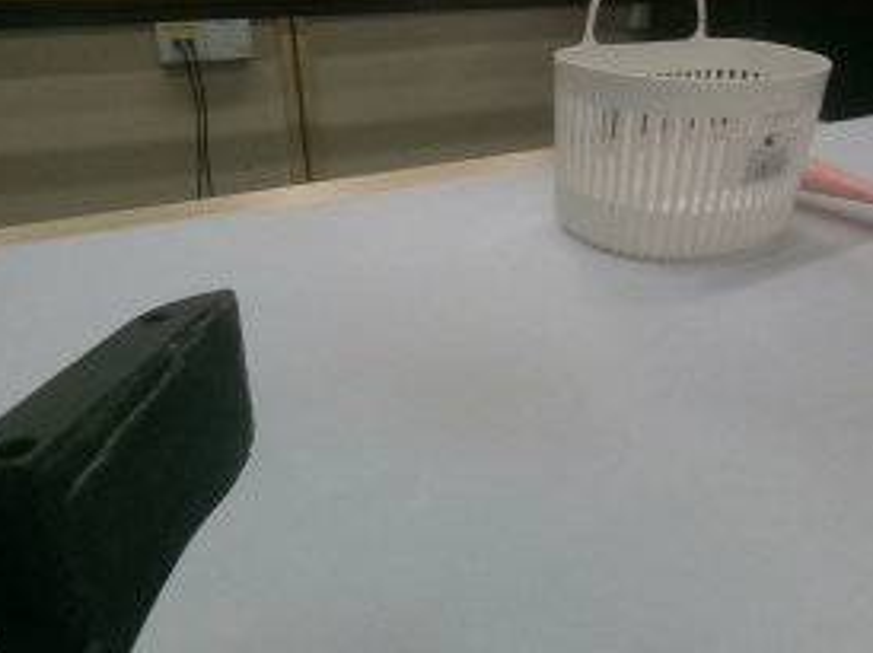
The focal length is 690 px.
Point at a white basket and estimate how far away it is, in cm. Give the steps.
Location: (683, 116)
Endpoints: (559, 79), (806, 143)
Span in the image = sqrt((806 - 559)**2 + (143 - 79)**2) = 255 px
Physical span ~ 13.6 cm
Depth = focal length * physical span / span in the image = 690 * 13.6 / 255 = 36.8 cm
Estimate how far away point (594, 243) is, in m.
0.39
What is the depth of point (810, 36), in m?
1.29
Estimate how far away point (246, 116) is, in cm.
142.0
